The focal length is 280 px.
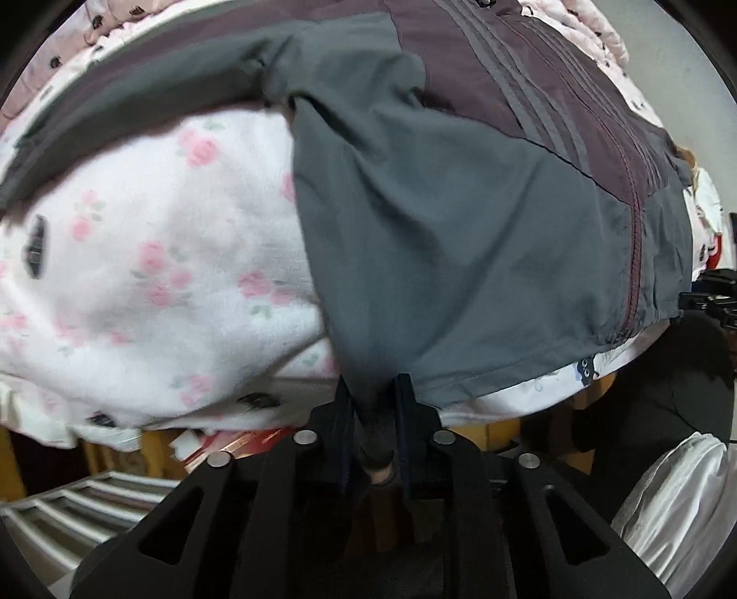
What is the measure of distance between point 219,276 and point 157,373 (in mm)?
55

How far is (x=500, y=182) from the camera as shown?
0.093 m

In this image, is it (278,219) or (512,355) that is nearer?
(278,219)

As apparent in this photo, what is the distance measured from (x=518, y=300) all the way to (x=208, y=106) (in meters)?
0.154

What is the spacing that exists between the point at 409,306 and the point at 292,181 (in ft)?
0.191

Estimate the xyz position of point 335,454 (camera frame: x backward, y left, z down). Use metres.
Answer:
(-0.070, 0.009, 0.039)

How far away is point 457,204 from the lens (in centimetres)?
9.2

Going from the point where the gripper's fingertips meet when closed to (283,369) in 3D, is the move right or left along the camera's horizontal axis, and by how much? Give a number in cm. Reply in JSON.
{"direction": "left", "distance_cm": 3.5}

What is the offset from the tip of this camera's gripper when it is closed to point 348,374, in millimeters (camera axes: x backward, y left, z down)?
(31, 7, -12)

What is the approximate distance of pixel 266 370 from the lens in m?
0.106

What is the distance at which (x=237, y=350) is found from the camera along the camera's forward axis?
3.82 inches

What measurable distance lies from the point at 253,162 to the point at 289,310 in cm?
5.3

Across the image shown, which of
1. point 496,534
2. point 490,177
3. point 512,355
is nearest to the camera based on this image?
point 496,534

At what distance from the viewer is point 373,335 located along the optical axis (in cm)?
9.8

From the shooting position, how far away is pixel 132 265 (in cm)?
7.3

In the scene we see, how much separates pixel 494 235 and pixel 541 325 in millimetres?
50

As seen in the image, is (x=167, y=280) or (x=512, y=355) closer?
(x=167, y=280)

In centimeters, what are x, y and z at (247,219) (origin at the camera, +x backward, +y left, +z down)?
(-8.2, 3.9, -3.0)

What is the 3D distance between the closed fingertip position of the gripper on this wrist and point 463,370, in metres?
0.044

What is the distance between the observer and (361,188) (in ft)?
0.283

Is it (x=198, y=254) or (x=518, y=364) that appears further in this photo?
(x=518, y=364)

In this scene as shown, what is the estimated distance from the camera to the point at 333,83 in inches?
2.93

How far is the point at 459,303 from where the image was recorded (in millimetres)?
103

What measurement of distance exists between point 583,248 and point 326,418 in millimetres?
136

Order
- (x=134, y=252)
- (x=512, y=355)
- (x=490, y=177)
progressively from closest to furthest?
1. (x=134, y=252)
2. (x=490, y=177)
3. (x=512, y=355)

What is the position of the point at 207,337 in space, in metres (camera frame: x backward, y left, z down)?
(-0.093, 0.061, 0.010)
